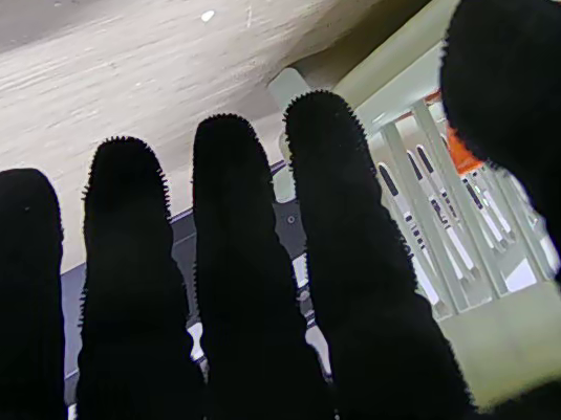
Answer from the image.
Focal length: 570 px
camera range to point (546, 292) (meters)	0.229
point (355, 83) camera range (meters)	0.280
viewer distance to point (251, 28) (meters)	0.251
depth reading for point (560, 339) (meters)	0.224
camera-to-point (34, 161) distance (meters)	0.253
range point (560, 339) to point (34, 161) (meters)	0.227
point-to-point distance point (445, 3)–point (251, 28) (meters)	0.084
point (445, 3) observed depth (meters)	0.244
